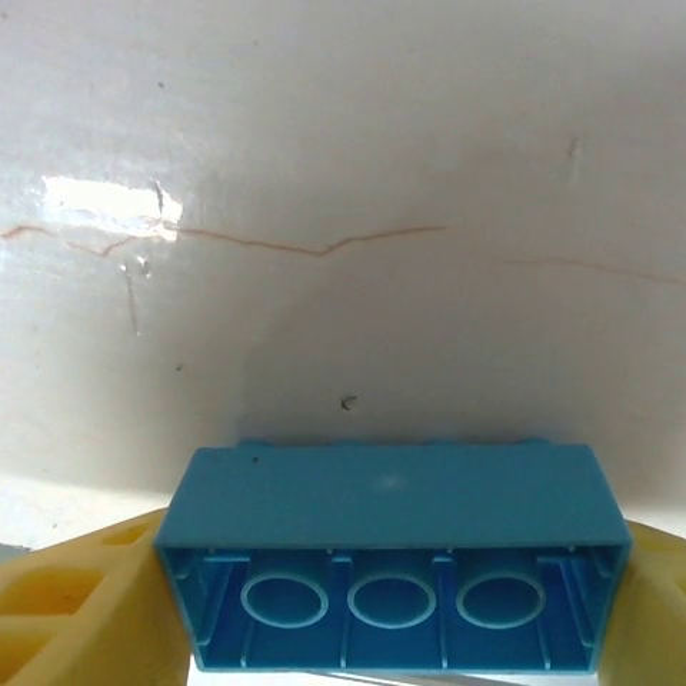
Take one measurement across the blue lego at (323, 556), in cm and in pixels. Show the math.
Real size ≈ 6.5 cm
Endpoints: (159, 556), (628, 556)
Apparent size = 628 − 159 = 469 px
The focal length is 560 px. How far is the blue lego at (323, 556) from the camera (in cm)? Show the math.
Depth = focal length × real size ÷ apparent size = 560 × 6.5 ÷ 469 = 7.8 cm
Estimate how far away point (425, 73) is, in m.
0.07
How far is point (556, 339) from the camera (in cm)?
8.5
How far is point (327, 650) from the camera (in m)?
0.09
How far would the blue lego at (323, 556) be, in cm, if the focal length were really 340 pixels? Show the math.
Depth = focal length × real size ÷ apparent size = 340 × 6.5 ÷ 469 = 4.7 cm
